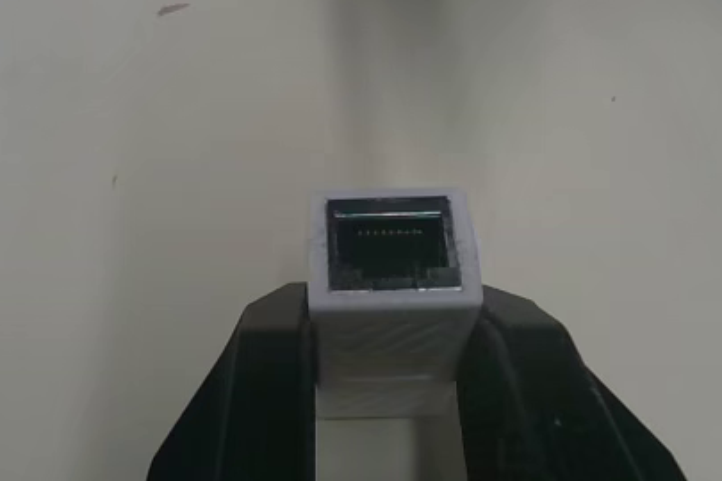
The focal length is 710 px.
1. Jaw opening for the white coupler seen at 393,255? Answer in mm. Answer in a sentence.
Width-wise, the white coupler seen at 393,255 comes in at 20 mm.
